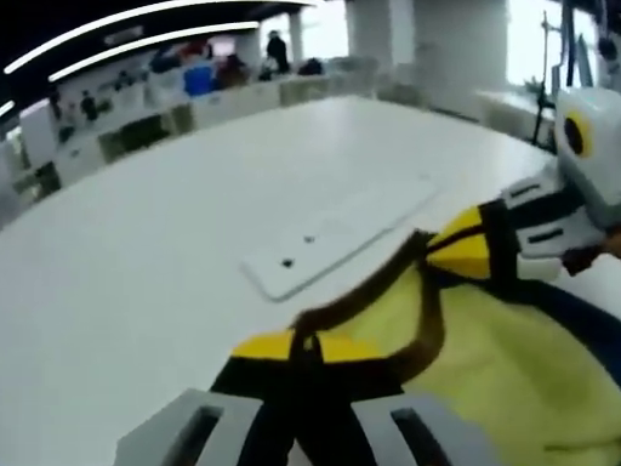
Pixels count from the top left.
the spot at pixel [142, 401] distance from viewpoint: 0.113 meters
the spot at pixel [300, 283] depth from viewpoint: 0.195 meters
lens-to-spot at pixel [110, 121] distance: 1.392 meters
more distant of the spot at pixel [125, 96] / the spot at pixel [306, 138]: The spot at pixel [125, 96]
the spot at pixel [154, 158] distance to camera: 0.480 meters
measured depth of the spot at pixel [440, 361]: 0.129 meters
